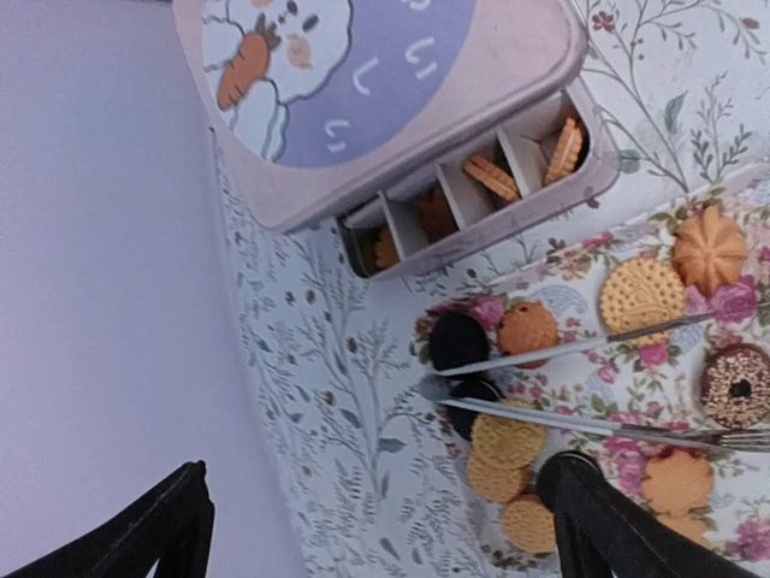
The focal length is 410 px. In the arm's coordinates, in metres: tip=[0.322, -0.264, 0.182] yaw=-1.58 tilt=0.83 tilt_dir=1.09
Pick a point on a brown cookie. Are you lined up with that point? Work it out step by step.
Brown cookie: pixel (527, 330)
Spot straight below the gripper: (588, 352)
Error right in the picture ≈ -0.041 m
Error up in the picture ≈ 0.007 m
Picture right, in the arm's axes = (cos(yaw), sin(yaw)) = (cos(-1.58), sin(-1.58)) = (-0.009, -1.000)
Picture up, in the arm's axes = (-sin(yaw), cos(yaw)) = (1.000, -0.009)
Move = error right × picture right + error up × picture up = -0.041 × (-0.009, -1.000) + 0.007 × (1.000, -0.009) = (0.007, 0.041) m
Goal = tip + move = (0.322, -0.264) + (0.007, 0.041) = (0.329, -0.223) m
Length of the move = √(0.007² + 0.041²) = 0.042 m
Lined up (within 0.02 m)? 0.042 ≥ 0.02, so no
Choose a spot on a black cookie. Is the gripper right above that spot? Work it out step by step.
Black cookie: pixel (472, 388)
Spot straight below the gripper: (588, 352)
Error right in the picture ≈ -0.077 m
Error up in the picture ≈ -0.037 m
Picture right, in the arm's axes = (cos(yaw), sin(yaw)) = (cos(-1.58), sin(-1.58)) = (-0.009, -1.000)
Picture up, in the arm's axes = (-sin(yaw), cos(yaw)) = (1.000, -0.009)
Move = error right × picture right + error up × picture up = -0.077 × (-0.009, -1.000) + (-0.037) × (1.000, -0.009) = (-0.036, 0.077) m
Goal = tip + move = (0.322, -0.264) + (-0.036, 0.077) = (0.286, -0.187) m
Length of the move = √((-0.036)² + 0.077²) = 0.085 m
Lined up (within 0.02 m)? 0.085 ≥ 0.02, so no
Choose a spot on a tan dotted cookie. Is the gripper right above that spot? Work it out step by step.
Tan dotted cookie: pixel (527, 520)
Spot straight below the gripper: (588, 352)
Error right in the picture ≈ -0.023 m
Error up in the picture ≈ -0.127 m
Picture right, in the arm's axes = (cos(yaw), sin(yaw)) = (cos(-1.58), sin(-1.58)) = (-0.009, -1.000)
Picture up, in the arm's axes = (-sin(yaw), cos(yaw)) = (1.000, -0.009)
Move = error right × picture right + error up × picture up = -0.023 × (-0.009, -1.000) + (-0.127) × (1.000, -0.009) = (-0.127, 0.024) m
Goal = tip + move = (0.322, -0.264) + (-0.127, 0.024) = (0.195, -0.240) m
Length of the move = √((-0.127)² + 0.024²) = 0.129 m
Lined up (within 0.02 m)? 0.129 ≥ 0.02, so no
